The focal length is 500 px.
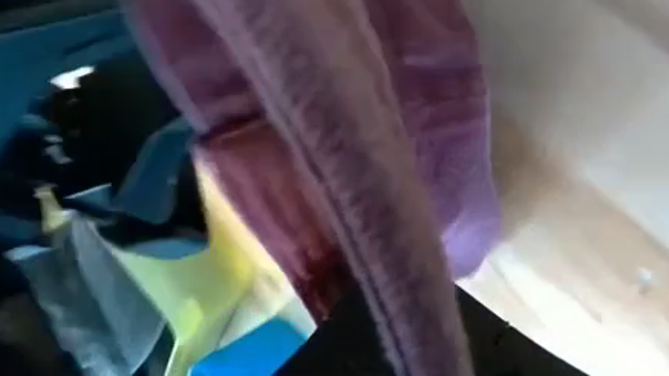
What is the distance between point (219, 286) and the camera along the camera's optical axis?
367mm

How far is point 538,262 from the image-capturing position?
8.53 inches

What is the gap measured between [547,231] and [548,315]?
0.043 meters

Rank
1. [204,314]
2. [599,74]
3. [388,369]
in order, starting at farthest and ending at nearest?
[204,314] > [599,74] > [388,369]

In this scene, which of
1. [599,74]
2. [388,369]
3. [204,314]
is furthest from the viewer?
[204,314]

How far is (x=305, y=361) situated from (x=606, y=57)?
0.162 meters

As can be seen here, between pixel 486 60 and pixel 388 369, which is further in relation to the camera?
pixel 486 60

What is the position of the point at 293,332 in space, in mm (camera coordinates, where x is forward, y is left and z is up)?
(367, 30, -107)

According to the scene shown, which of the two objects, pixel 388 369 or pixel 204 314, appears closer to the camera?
pixel 388 369

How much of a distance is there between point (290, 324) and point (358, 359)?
0.321m

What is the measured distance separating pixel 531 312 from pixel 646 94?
0.365 ft

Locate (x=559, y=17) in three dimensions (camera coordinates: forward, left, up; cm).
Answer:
(17.8, -8.3, 6.3)

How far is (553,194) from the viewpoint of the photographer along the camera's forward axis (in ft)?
0.660

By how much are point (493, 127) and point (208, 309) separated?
0.243 m

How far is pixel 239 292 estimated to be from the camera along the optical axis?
37.7cm

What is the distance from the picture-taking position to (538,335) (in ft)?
0.752

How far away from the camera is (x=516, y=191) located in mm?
213

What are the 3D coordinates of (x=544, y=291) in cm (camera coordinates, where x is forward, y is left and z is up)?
(21.9, -9.5, -4.7)

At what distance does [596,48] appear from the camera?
17.2 cm

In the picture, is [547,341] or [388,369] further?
[547,341]

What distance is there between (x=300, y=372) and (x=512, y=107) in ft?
0.559

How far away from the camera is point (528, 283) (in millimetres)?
223

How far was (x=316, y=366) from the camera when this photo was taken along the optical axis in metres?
0.062
